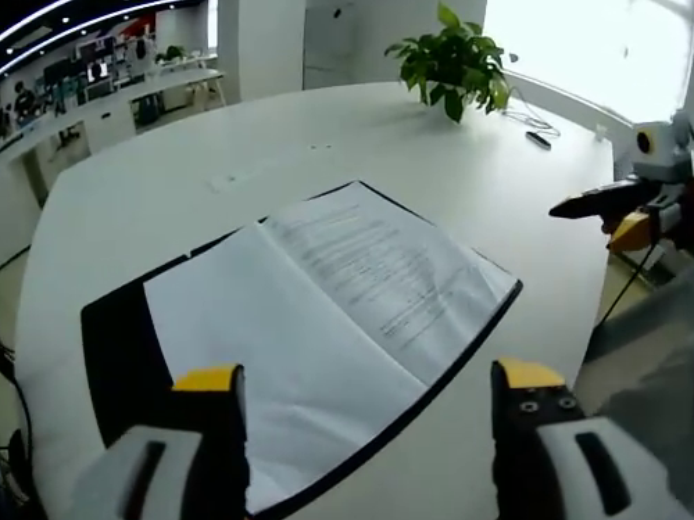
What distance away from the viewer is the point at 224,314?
288 millimetres

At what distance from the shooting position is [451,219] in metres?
0.42

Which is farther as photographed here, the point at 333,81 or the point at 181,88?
the point at 181,88

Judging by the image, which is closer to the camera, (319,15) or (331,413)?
(331,413)

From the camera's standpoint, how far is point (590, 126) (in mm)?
1427

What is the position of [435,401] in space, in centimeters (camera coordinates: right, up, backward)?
(7.5, -12.8, -23.0)

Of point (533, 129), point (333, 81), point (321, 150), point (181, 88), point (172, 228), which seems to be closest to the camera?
point (172, 228)

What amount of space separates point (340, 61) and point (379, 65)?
56.5cm

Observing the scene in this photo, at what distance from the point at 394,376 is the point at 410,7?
2973 millimetres

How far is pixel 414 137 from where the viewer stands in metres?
0.68

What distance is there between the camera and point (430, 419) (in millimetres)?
218

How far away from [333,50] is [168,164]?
306.2 cm

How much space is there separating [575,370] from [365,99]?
1.06 m

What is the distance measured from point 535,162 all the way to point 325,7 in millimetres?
3283

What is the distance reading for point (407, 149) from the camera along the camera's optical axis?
621 mm

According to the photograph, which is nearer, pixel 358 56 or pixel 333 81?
pixel 358 56

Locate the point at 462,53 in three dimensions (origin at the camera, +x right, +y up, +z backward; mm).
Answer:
(331, 599, -646)

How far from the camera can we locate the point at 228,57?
85.45 inches

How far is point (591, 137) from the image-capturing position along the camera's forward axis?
102.7cm

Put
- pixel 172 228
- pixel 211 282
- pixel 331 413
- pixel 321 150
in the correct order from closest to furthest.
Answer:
pixel 331 413 < pixel 211 282 < pixel 172 228 < pixel 321 150

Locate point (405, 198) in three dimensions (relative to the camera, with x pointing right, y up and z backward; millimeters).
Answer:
(95, 99, -461)

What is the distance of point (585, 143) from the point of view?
0.91 meters

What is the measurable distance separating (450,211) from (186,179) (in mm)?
493
